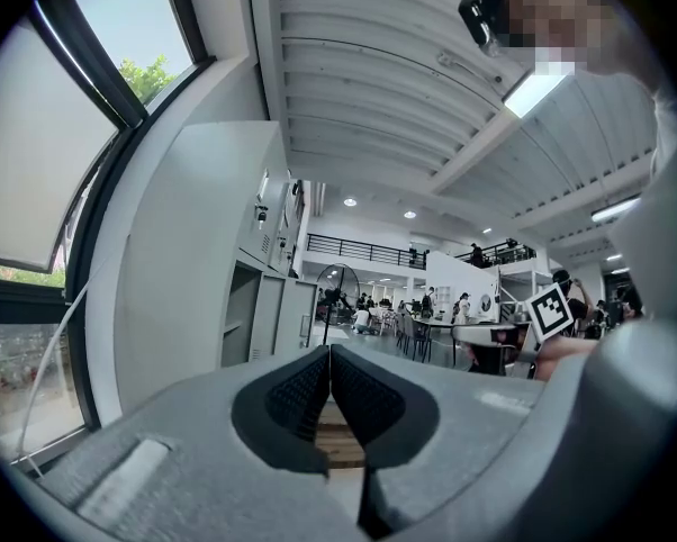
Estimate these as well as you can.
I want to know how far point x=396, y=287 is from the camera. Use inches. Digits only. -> 193.5
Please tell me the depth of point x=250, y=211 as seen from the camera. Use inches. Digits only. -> 16.6
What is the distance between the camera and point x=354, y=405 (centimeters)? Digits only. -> 8.2
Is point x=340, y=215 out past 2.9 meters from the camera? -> yes
